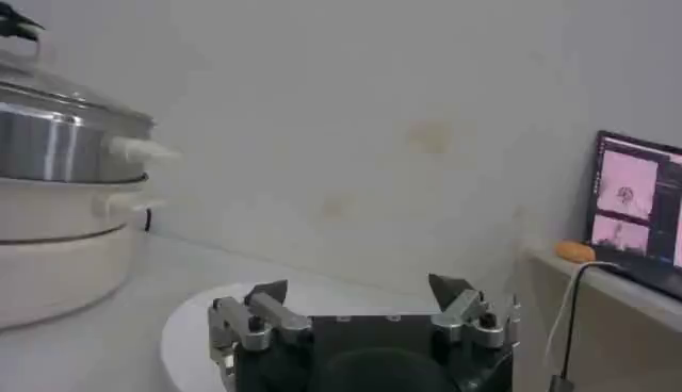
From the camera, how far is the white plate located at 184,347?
About 33.5 cm

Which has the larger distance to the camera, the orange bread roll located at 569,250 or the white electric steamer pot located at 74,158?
The orange bread roll

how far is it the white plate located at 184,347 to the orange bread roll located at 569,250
About 58.5 cm

